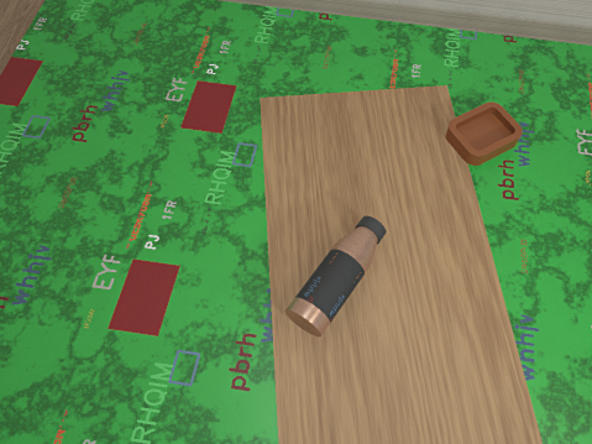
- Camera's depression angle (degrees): 60
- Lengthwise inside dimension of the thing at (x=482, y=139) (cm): 6
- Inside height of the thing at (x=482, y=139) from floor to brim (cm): 1
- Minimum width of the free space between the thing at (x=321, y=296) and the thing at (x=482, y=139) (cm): 15
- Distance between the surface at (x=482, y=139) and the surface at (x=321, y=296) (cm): 29
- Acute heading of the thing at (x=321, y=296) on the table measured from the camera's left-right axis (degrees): 54
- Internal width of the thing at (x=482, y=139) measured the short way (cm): 5
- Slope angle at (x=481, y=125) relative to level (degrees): 1
